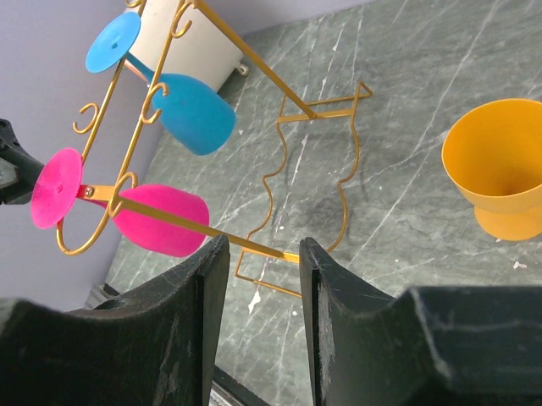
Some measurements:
- What distance separates pixel column 342, row 56 from the camera, in meters?
- 0.61 meters
- What's the 3D distance pixel column 272, row 112 to pixel column 400, row 136, in meters?
- 0.28 meters
- How far away does pixel column 250, row 272 sit from the point where this was shot, in meters?
- 0.58 meters
- I'd like the distance from the camera to pixel column 461, row 85. (Unit: meters)
- 0.46 meters
- Give the depth of pixel column 89, row 60 relative to the camera. (Unit: meters)
- 0.34 meters
- Taking pixel column 272, row 112 as the closer one, how much farther is pixel column 94, row 17, in meters?
- 0.12 meters
